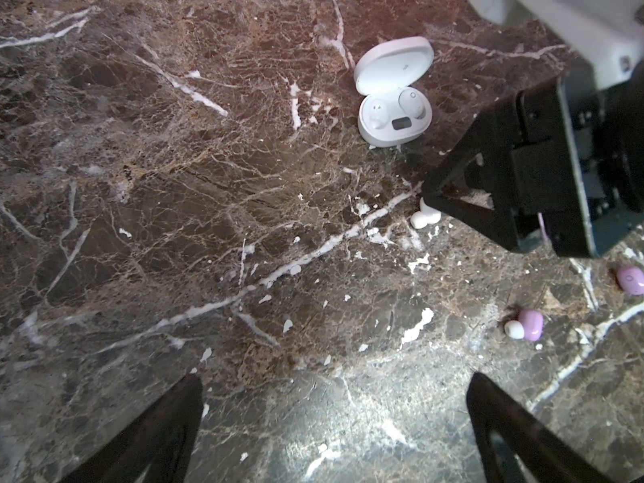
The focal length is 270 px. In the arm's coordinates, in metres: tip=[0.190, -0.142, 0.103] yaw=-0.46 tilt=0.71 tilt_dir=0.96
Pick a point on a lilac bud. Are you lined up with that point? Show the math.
Lilac bud: at (632, 280)
Where the gripper would land if lowered vertically: (310, 347)
Error right in the picture ≈ 0.251 m
Error up in the picture ≈ 0.041 m
Picture right, in the arm's axes = (cos(yaw), sin(yaw)) = (cos(-0.46), sin(-0.46)) = (0.896, -0.444)
Picture up, in the arm's axes = (-sin(yaw), cos(yaw)) = (0.444, 0.896)
Move = error right * picture right + error up * picture up = 0.251 * (0.896, -0.444) + 0.041 * (0.444, 0.896) = (0.243, -0.075) m
New position = tip + move = (0.190, -0.142) + (0.243, -0.075) = (0.433, -0.217) m
Length of the move = sqrt(0.243^2 + (-0.075)^2) = 0.254 m
Lined up (within 0.02 m)? 0.254 >= 0.02, so no
